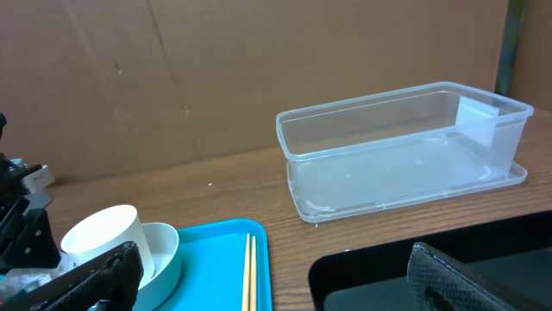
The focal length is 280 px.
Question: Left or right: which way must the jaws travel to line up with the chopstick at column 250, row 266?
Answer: left

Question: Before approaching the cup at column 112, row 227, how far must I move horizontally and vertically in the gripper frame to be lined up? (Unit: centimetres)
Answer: left by 17; down by 12

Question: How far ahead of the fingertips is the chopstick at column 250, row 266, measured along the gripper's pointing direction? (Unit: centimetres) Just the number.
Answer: 17

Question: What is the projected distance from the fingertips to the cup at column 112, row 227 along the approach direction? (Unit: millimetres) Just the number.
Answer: 166

